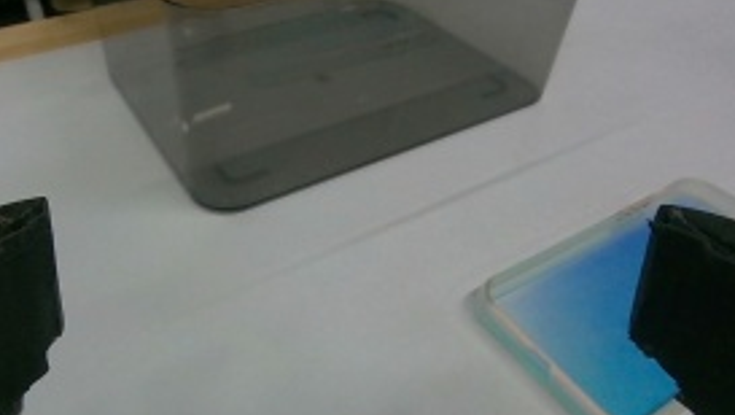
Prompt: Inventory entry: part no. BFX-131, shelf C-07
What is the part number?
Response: The part number is BFX-131.

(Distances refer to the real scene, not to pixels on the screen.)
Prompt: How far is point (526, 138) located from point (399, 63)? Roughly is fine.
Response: 10 centimetres.

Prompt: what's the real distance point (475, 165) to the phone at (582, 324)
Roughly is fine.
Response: 10 centimetres.

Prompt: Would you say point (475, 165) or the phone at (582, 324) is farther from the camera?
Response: Point (475, 165).

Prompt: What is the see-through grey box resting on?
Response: A white surface

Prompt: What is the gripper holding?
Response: The gripper's jaws are apart and aren't holding anything.

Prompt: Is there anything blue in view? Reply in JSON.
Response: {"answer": "yes"}

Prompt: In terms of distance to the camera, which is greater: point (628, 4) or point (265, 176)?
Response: Point (628, 4).

